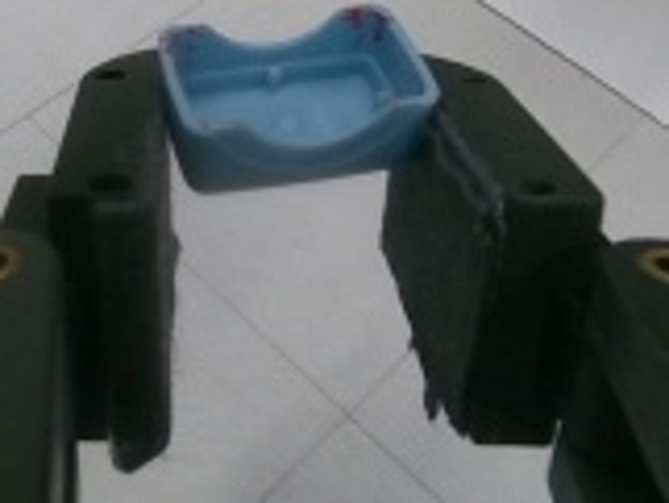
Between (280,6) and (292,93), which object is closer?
(292,93)

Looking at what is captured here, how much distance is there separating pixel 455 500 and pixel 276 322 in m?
0.044

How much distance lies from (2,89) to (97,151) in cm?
11.5

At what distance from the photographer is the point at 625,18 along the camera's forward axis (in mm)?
223

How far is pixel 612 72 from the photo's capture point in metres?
0.213

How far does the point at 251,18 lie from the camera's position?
0.209 metres

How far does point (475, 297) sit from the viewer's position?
0.298ft

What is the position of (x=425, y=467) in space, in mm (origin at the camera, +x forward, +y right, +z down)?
(159, 15, 37)

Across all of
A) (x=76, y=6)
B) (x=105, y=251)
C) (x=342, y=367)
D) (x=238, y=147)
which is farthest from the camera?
(x=76, y=6)

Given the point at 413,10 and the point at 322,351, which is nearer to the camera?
the point at 322,351

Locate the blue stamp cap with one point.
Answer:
(297, 106)

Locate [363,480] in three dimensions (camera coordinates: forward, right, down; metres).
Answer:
(0.156, 0.004, 0.039)

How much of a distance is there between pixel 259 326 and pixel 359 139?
0.071 meters

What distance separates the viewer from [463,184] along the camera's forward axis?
0.094 m

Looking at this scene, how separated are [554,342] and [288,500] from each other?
0.243 ft

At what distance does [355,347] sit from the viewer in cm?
16.9

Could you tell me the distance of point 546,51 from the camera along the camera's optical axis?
215mm

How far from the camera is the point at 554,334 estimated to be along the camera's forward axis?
9.2 cm
